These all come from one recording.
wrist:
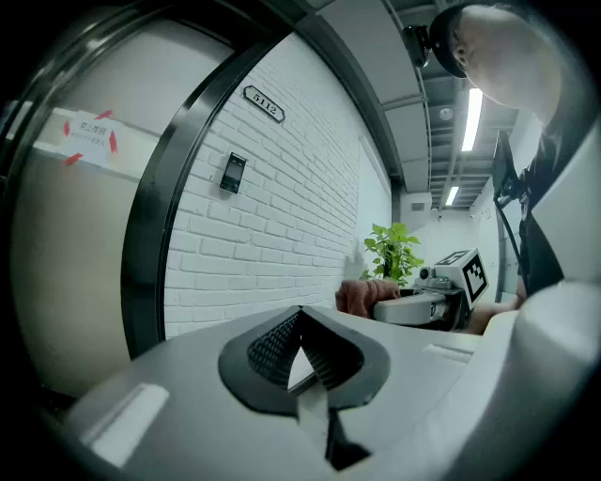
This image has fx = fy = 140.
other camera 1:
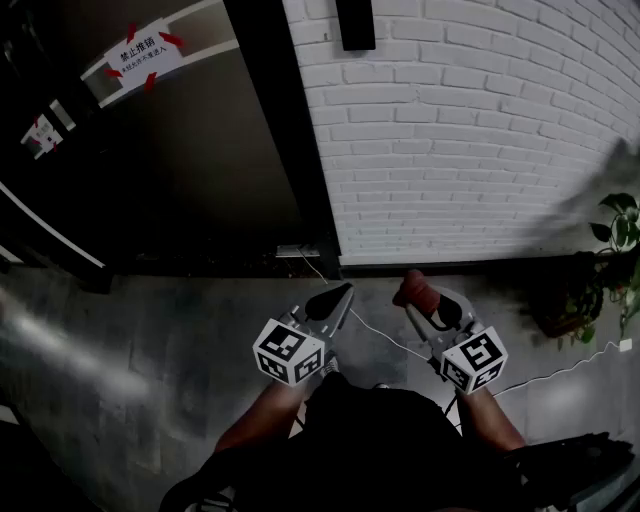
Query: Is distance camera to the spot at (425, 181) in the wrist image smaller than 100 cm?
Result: No
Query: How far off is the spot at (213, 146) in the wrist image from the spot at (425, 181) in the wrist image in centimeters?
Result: 405.2 cm
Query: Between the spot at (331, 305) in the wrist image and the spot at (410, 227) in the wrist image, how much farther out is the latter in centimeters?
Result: 227.5 cm
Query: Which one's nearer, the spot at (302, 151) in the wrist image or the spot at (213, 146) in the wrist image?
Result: The spot at (213, 146) in the wrist image
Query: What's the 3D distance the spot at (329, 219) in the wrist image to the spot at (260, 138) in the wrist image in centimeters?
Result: 68.6 cm
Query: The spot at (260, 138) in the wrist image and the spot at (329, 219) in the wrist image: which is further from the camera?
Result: The spot at (329, 219) in the wrist image
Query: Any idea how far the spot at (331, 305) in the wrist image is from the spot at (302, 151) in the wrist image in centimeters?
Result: 118.3 cm
